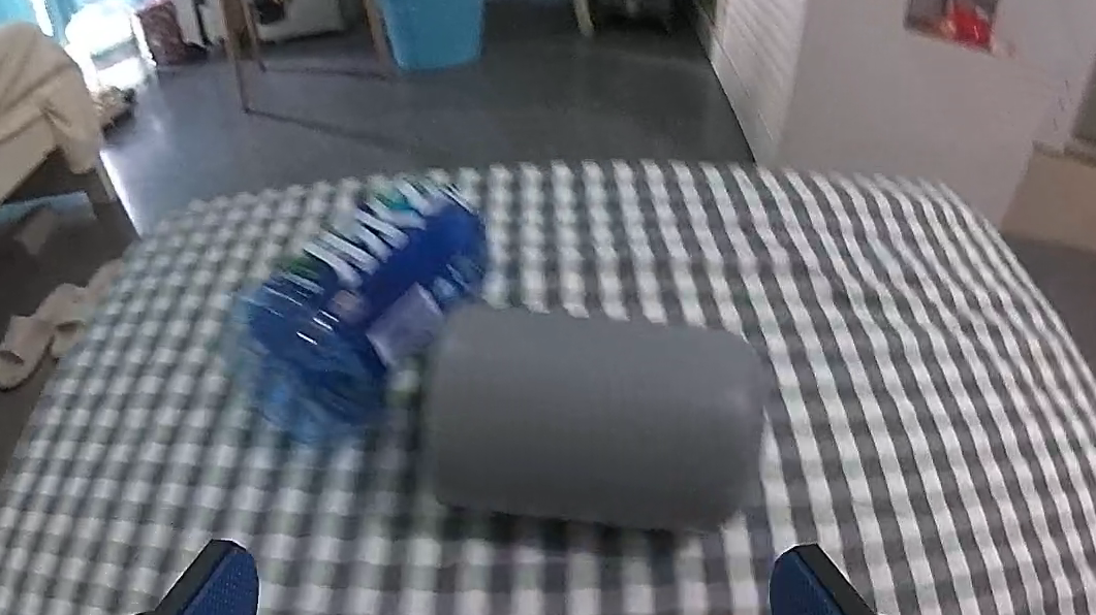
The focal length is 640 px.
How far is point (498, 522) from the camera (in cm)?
22.9
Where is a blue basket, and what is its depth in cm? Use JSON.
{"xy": [429, 4], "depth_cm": 164.3}
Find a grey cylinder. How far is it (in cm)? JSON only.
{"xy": [629, 424], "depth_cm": 18.5}
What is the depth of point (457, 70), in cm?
182.6
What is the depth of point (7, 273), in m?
1.273
